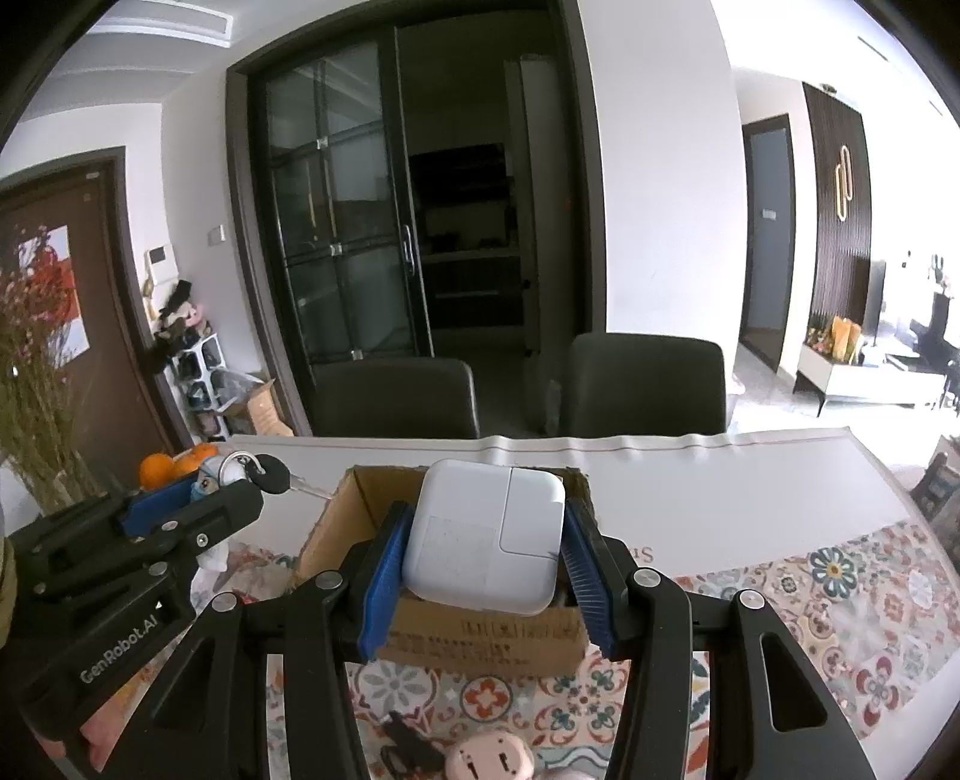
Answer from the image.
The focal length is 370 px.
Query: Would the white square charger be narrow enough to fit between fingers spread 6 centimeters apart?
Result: yes
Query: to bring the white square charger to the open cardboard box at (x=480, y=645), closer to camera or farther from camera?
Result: farther
